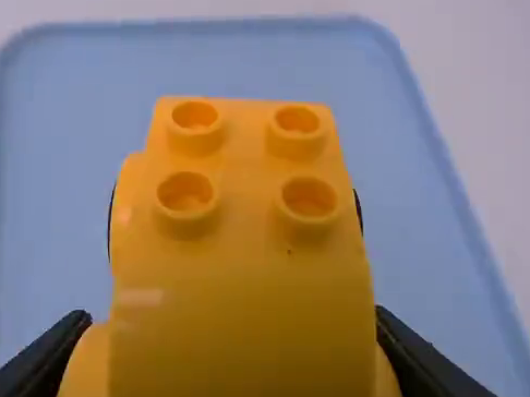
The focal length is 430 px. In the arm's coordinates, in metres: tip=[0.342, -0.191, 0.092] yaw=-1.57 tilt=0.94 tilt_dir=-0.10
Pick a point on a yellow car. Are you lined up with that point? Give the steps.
Yellow car: at (242, 259)
Where the gripper would land if lowered vertically: (230, 333)
Offset right in the image ≈ -0.004 m
Offset up in the image ≈ 0.005 m
Image right, in the arm's axes = (cos(yaw), sin(yaw)) = (cos(-1.57), sin(-1.57)) = (0.001, -1.000)
Image up, in the arm's axes = (-sin(yaw), cos(yaw)) = (1.000, 0.001)
Move = offset right * image right + offset up * image up = -0.004 * (0.001, -1.000) + 0.005 * (1.000, 0.001) = (0.005, 0.004) m
Goal = tip + move = (0.342, -0.191) + (0.005, 0.004) = (0.347, -0.187) m
Length of the move = sqrt(0.005^2 + 0.004^2) = 0.006 m
Lined up (within 0.02 m)? 0.006 < 0.02, so yes
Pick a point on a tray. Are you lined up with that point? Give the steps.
Tray: at (72, 128)
Where the gripper would land if lowered vertically: (230, 333)
Offset right in the image ≈ -0.080 m
Offset up in the image ≈ 0.135 m
Image right, in the arm's axes = (cos(yaw), sin(yaw)) = (cos(-1.57), sin(-1.57)) = (0.001, -1.000)
Image up, in the arm's axes = (-sin(yaw), cos(yaw)) = (1.000, 0.001)
Move = offset right * image right + offset up * image up = -0.080 * (0.001, -1.000) + 0.135 * (1.000, 0.001) = (0.135, 0.080) m
Goal = tip + move = (0.342, -0.191) + (0.135, 0.080) = (0.477, -0.111) m
Length of the move = sqrt(0.135^2 + 0.080^2) = 0.157 m
Lined up (within 0.02 m)? 0.157 >= 0.02, so no
